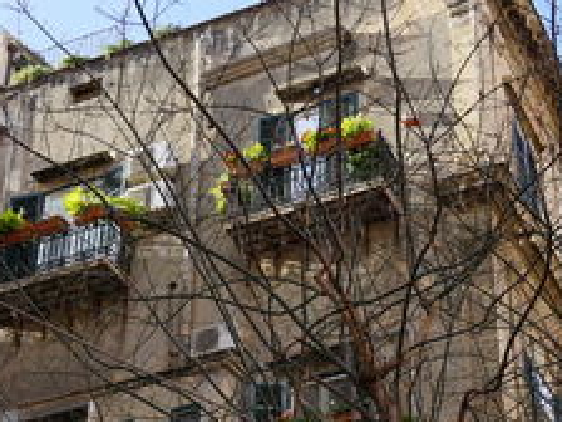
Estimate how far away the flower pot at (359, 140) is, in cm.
1658.6
